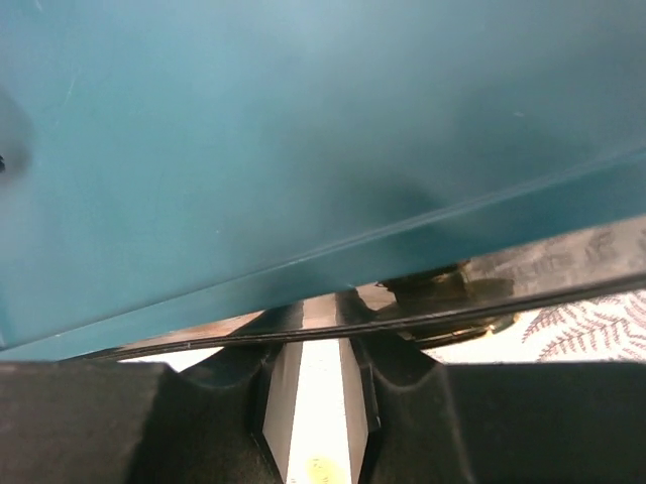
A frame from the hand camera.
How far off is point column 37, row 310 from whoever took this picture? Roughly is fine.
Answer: 0.12 metres.
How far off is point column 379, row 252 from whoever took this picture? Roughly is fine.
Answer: 0.07 metres.
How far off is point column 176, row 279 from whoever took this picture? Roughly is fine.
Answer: 0.09 metres.
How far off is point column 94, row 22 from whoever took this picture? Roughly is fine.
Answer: 0.09 metres.
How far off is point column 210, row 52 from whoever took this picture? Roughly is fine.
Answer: 0.08 metres.
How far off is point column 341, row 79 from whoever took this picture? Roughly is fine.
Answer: 0.07 metres.
